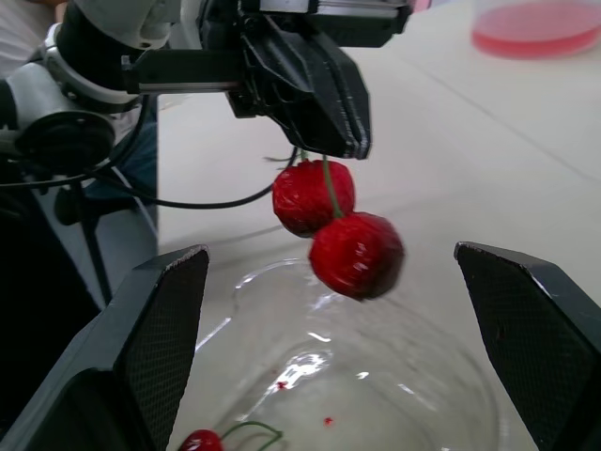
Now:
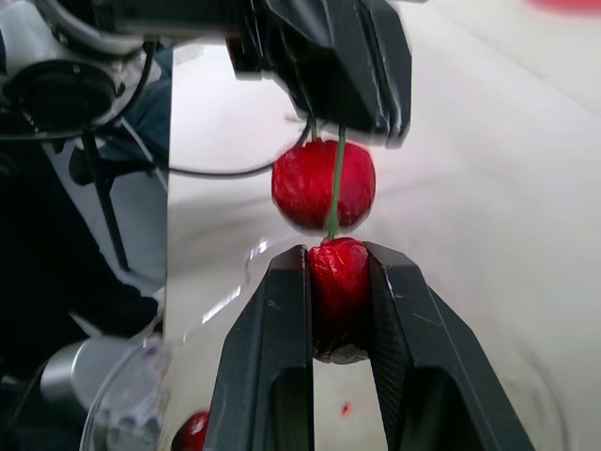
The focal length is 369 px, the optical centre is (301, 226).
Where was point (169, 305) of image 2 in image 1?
hidden
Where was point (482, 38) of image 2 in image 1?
[438, 85]
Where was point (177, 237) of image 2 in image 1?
hidden
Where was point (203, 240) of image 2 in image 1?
hidden
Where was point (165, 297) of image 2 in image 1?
hidden
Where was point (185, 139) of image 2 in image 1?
[173, 179]
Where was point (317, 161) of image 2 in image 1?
moved
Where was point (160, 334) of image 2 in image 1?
hidden
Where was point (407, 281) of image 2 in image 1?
on the gripper
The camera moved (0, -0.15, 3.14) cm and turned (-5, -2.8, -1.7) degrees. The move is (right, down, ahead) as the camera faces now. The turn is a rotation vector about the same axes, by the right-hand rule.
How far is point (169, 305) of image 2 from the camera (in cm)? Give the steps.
Match in image 1: hidden, so can't triangulate
Estimated depth ≈ 27.4 cm
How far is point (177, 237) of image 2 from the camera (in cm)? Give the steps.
Match in image 1: hidden, so can't triangulate
Estimated depth ≈ 31.7 cm
